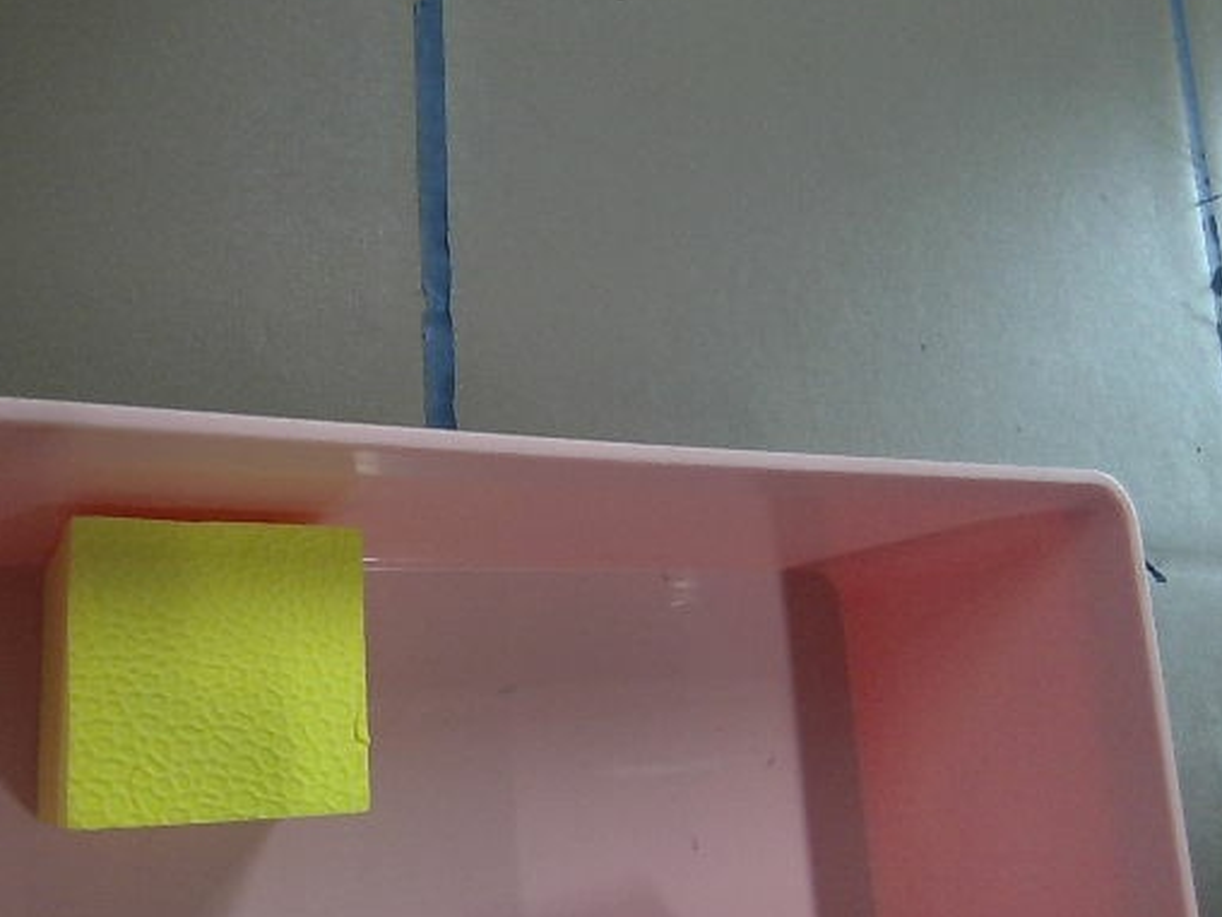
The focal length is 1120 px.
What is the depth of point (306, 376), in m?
0.318
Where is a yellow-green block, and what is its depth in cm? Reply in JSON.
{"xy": [205, 670], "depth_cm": 22.7}
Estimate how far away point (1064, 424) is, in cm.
45.3
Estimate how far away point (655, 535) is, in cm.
30.6
